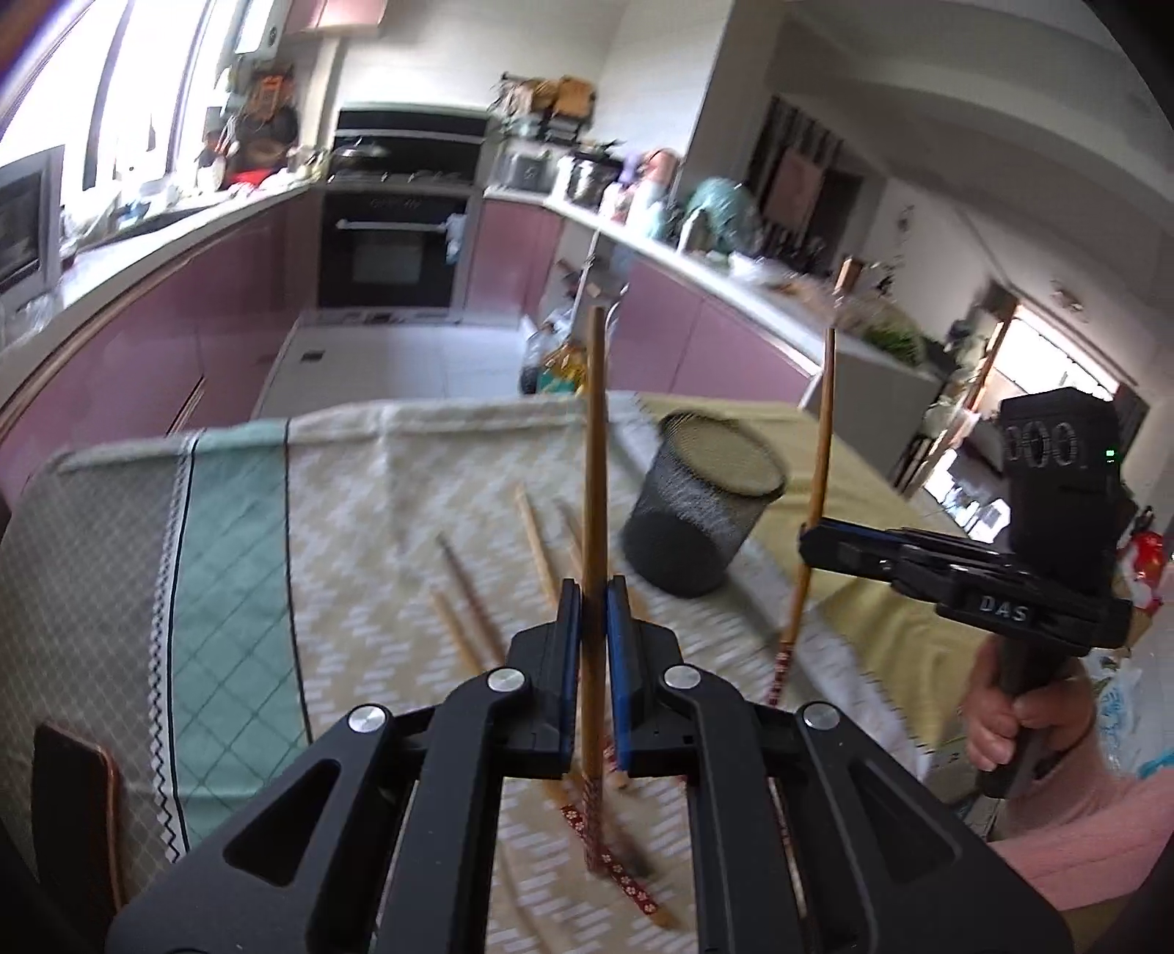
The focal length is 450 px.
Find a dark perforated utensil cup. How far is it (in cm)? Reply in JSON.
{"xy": [711, 481], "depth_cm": 23.4}
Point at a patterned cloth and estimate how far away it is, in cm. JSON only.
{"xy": [299, 525], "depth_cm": 24.3}
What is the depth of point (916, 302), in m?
3.910
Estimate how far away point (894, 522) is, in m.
0.440
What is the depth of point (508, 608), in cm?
24.8
